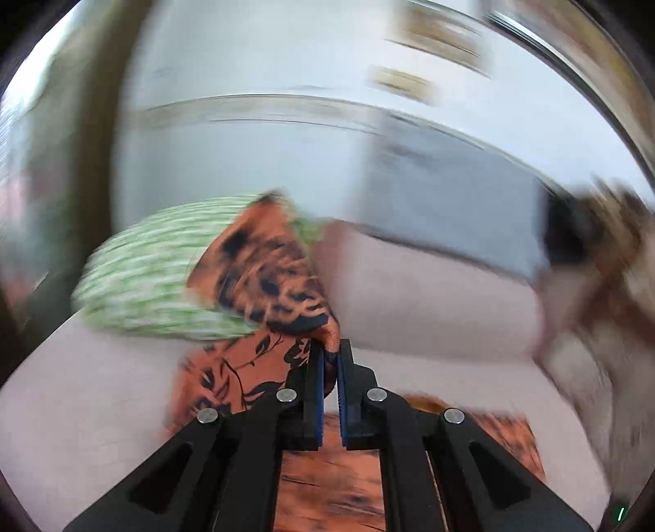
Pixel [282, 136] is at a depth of 67.0 centimeters.
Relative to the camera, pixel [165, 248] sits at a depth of 38.3 centimeters.
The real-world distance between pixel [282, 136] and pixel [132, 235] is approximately 51.7 centimeters.
